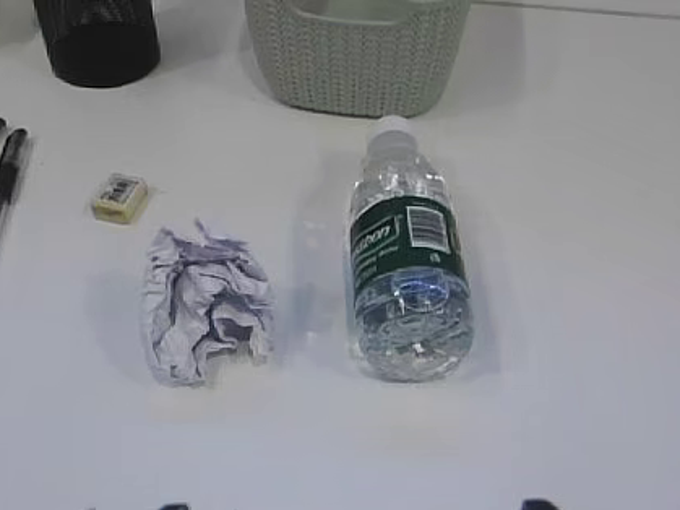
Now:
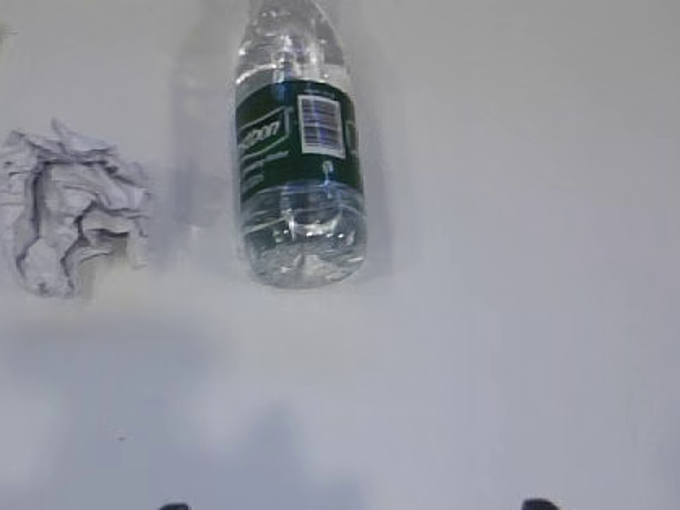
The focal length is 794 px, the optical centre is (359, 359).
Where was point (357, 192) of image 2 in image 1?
[463, 281]
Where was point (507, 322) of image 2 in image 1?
[620, 415]
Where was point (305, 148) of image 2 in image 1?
[414, 243]
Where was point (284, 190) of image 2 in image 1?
[395, 276]
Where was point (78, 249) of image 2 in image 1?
[207, 342]
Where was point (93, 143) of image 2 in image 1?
[229, 237]
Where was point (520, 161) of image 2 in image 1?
[616, 279]
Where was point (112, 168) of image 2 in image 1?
[242, 262]
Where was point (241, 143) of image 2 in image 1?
[355, 251]
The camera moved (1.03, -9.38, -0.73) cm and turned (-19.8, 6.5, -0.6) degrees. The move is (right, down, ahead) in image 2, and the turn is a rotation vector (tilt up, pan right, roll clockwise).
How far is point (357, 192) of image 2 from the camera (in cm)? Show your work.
Same point in image 1: (463, 281)
Lens distortion: small
With the camera's turn undone = (463, 281) rotated by (19.8, -6.5, 0.6) degrees = (380, -16)
Shift in y = -16 − 192 = -208 px
Pixels from centre = -16 − 359 = -375 px
Depth = (focal length × move down − pixels from centre × move ahead) ÷ shift = (794 × (-9.38) − (-375) × (-0.73)) ÷ (-208) = (-7447.72 − 273.75) ÷ (-208) = -7721.47 ÷ (-208) = 37.1 cm
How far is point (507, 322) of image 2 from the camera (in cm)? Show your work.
Same point in image 1: (620, 415)
Lens distortion: small
With the camera's turn undone = (620, 415) rotated by (19.8, -6.5, 0.6) degrees = (531, 139)
Shift in y = 139 − 322 = -183 px
Pixels from centre = 139 − 359 = -220 px
Depth = (focal length × move down − pixels from centre × move ahead) ÷ shift = (794 × (-9.38) − (-220) × (-0.73)) ÷ (-183) = (-7447.72 − 160.6) ÷ (-183) = -7608.32 ÷ (-183) = 41.6 cm
